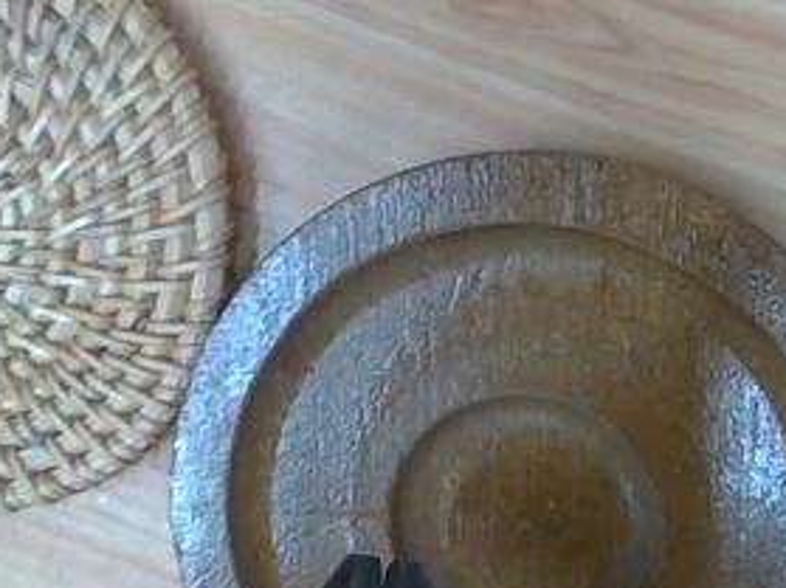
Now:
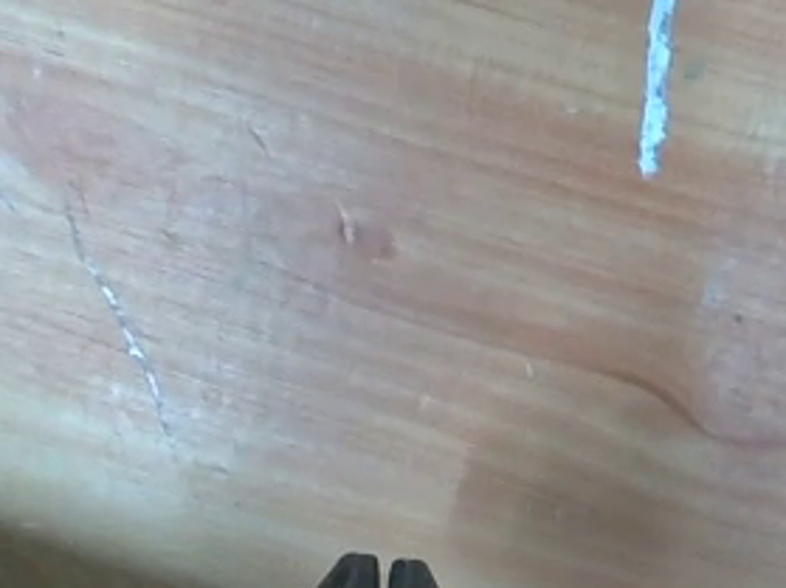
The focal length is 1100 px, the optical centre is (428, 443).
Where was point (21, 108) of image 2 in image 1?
out of view
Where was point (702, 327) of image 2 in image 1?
out of view
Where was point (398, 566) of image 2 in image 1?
on the gripper
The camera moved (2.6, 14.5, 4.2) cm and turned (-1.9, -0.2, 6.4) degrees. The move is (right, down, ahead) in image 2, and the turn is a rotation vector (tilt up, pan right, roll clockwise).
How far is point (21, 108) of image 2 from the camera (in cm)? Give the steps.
Match in image 1: out of view, so can't triangulate
Depth ≈ 16.8 cm
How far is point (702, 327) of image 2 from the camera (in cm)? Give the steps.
Match in image 1: out of view, so can't triangulate
Depth ≈ 16.0 cm
